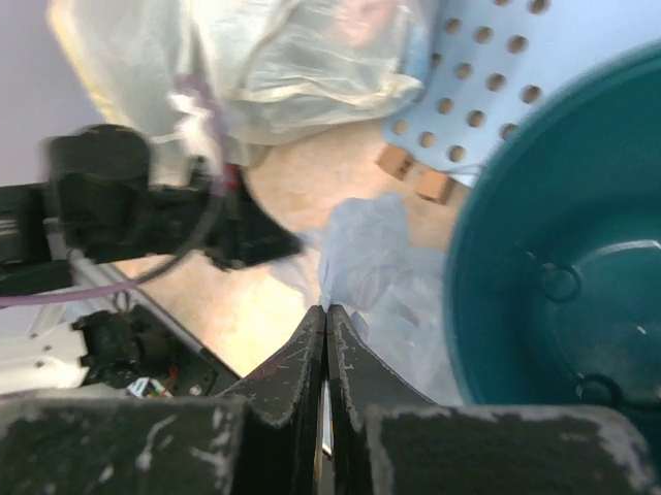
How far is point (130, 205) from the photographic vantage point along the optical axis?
0.339 meters

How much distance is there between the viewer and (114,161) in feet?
1.056

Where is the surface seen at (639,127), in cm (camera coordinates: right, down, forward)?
(17.9, -6.9, 25.2)

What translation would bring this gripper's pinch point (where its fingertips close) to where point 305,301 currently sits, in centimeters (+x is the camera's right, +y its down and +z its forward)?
(-3.1, 4.8, 42.2)

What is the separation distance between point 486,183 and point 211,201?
0.252 metres

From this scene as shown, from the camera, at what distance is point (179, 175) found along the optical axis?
2.124 feet

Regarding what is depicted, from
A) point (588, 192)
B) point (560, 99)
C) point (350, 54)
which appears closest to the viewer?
point (560, 99)

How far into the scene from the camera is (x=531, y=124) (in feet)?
0.733

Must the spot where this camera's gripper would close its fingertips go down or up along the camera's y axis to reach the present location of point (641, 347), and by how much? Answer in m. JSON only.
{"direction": "down", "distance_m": 0.070}

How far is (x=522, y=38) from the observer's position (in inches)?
18.50

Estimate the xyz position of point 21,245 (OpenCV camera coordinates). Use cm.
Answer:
(-21.5, -0.1, 31.1)

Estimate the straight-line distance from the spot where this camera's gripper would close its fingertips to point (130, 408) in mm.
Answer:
117

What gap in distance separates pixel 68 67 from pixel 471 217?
0.696 meters

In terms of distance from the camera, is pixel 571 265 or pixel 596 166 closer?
pixel 596 166

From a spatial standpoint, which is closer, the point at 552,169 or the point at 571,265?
the point at 552,169

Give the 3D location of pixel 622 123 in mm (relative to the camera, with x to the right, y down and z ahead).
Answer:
(164, -70, 246)

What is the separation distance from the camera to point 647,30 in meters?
0.399

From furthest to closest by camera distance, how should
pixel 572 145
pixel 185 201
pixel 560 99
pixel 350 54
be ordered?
pixel 350 54, pixel 185 201, pixel 572 145, pixel 560 99

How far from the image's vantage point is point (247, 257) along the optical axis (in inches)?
17.09

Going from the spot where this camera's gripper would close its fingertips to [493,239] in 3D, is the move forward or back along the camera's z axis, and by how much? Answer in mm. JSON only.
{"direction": "forward", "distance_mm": 122}

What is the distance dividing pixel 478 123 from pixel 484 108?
1.7cm

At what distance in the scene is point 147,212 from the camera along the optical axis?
355mm

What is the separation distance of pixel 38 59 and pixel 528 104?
66.2cm

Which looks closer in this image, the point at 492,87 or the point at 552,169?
the point at 552,169

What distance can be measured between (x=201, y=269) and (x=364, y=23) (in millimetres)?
418

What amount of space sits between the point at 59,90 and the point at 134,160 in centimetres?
47.3

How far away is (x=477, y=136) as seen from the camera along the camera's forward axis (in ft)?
1.610
